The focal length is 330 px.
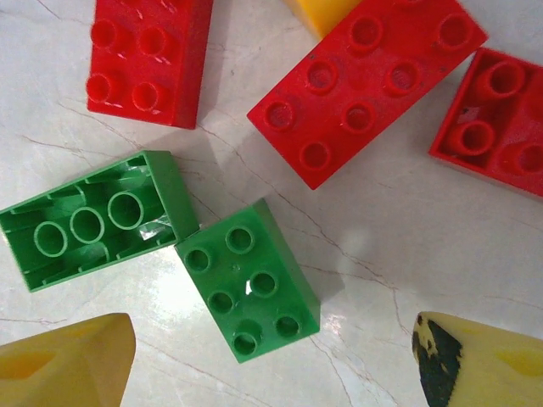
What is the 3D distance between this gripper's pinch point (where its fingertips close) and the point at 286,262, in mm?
24

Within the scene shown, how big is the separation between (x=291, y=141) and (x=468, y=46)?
0.178 feet

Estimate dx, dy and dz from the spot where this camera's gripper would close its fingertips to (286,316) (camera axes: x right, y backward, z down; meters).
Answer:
(0.005, -0.017, 0.002)

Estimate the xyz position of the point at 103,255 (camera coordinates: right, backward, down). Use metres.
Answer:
(-0.064, -0.131, 0.020)

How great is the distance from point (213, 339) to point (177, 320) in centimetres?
1.7

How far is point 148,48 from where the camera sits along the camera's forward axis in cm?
10.2

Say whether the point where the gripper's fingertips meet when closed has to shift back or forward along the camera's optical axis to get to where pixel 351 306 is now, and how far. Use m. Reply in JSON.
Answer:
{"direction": "forward", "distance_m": 0.032}

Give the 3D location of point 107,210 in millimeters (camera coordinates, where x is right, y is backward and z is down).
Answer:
(-57, -118, 2)

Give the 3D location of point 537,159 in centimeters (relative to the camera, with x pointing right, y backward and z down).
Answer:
(7.5, -9.1, -1.2)

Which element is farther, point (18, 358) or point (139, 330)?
point (139, 330)

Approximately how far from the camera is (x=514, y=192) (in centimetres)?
11.0

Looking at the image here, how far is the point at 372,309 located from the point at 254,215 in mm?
59

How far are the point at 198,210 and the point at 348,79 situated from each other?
0.233 feet

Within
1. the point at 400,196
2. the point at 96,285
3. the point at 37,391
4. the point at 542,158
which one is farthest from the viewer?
the point at 96,285

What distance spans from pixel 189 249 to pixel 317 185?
0.05 meters

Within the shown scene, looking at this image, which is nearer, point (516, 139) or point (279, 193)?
point (516, 139)

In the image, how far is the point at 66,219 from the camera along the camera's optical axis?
0.396 ft

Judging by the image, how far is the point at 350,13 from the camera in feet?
0.31

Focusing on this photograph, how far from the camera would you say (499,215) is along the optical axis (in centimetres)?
11.2

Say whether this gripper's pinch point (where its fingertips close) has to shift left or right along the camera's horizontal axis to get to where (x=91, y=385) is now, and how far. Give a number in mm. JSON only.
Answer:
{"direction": "left", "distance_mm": 41}

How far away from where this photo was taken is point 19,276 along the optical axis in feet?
0.48

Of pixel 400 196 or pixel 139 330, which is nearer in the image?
pixel 400 196

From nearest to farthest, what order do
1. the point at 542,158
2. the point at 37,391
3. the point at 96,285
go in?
the point at 37,391 < the point at 542,158 < the point at 96,285

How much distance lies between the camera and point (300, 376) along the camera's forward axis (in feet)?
0.43

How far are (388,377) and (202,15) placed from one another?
0.480ft

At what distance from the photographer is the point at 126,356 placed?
0.295 feet

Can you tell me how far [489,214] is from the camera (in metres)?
0.11
